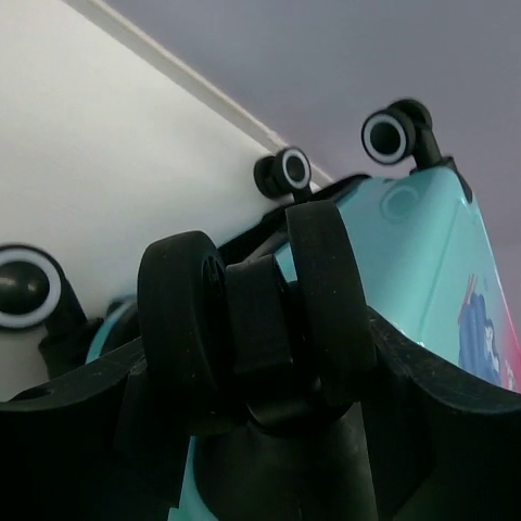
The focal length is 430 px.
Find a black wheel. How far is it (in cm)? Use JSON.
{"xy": [330, 288], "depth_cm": 10.0}
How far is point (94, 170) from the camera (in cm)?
34.7
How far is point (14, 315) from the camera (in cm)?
26.6
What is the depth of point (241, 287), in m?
0.105
